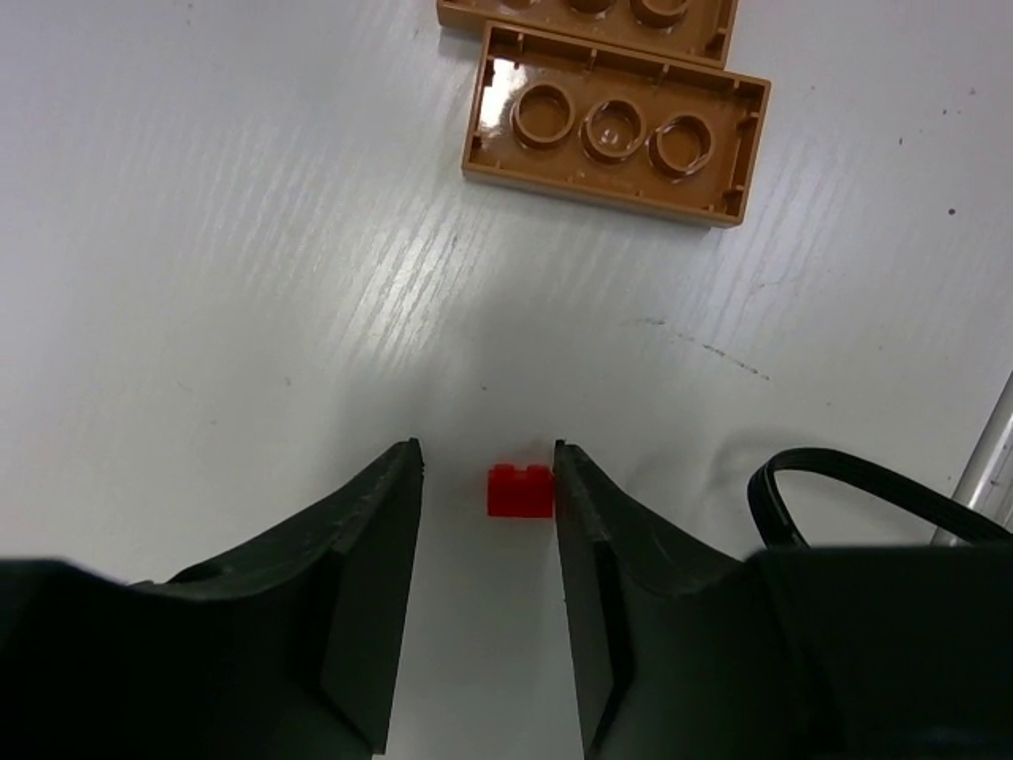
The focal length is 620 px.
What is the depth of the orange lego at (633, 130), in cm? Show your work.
Real size ≈ 6.2 cm
Endpoints: (475, 98), (756, 155)
Size in the image = sqrt((756 - 475)^2 + (155 - 98)^2) = 287 px
Depth = focal length * real size / size in the image = 620 * 6.2 / 287 = 13.4 cm
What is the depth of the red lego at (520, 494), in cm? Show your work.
Real size ≈ 1.1 cm
Endpoints: (520, 469), (520, 516)
Size in the image = 516 - 469 = 47 px
Depth = focal length * real size / size in the image = 620 * 1.1 / 47 = 14.5 cm
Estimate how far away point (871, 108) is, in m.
0.15
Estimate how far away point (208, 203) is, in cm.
14.2
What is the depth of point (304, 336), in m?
0.15
